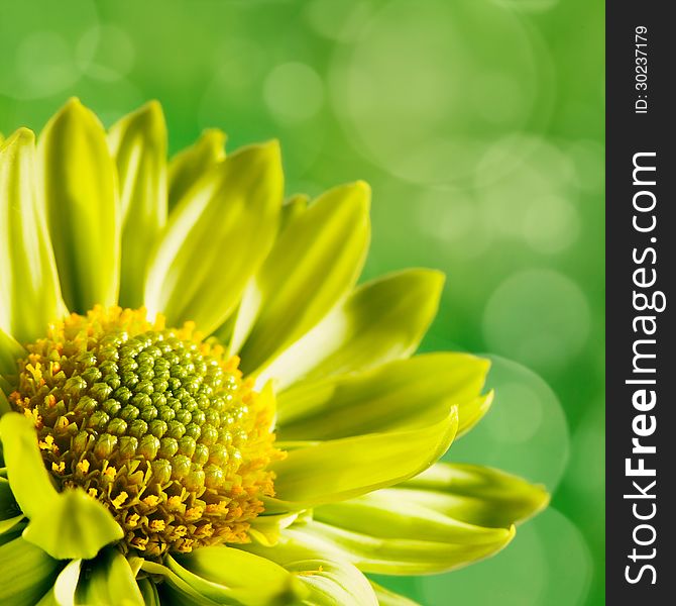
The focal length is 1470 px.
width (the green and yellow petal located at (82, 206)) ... 0.2 inches.
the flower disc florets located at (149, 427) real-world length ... 0.8 inches.
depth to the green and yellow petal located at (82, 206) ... 4.3 inches.
